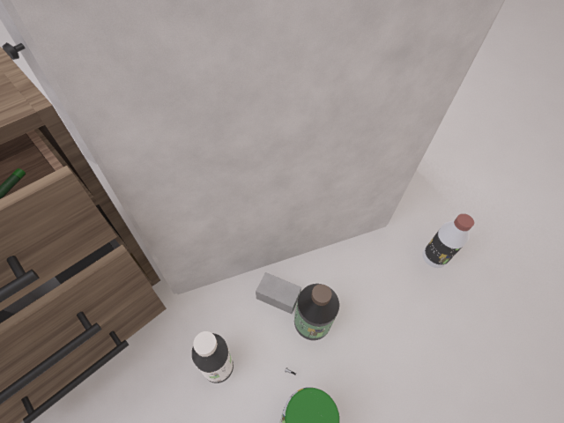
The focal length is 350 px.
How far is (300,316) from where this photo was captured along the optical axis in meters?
0.565

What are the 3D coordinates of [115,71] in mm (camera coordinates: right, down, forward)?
(-142, -119, 296)

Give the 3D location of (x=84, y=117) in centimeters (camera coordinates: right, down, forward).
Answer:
(-18.1, -8.6, 31.8)

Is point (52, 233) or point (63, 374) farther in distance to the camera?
point (63, 374)

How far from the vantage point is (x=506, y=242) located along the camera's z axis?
759mm

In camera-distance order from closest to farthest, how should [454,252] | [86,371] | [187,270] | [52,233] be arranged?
[52,233], [86,371], [187,270], [454,252]

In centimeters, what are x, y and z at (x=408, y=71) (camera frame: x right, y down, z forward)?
(15.3, -16.9, 42.1)

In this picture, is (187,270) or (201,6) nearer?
(201,6)

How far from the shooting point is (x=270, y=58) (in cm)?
33.9

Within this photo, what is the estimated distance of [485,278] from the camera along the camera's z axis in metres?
0.707

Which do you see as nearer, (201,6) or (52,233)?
(201,6)

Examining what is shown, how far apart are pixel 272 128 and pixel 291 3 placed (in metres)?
0.138

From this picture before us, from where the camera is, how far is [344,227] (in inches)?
27.52

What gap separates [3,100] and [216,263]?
38.2 cm

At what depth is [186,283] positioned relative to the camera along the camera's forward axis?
2.108 ft

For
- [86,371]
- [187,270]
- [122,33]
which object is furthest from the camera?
[187,270]

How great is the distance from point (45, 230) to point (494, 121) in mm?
1099

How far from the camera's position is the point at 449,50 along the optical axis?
41.8 centimetres

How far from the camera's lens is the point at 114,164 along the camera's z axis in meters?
0.371

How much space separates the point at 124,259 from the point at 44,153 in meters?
0.148

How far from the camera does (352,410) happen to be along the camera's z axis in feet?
1.855

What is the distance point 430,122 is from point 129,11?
42.4cm

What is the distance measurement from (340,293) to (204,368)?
29.9 cm
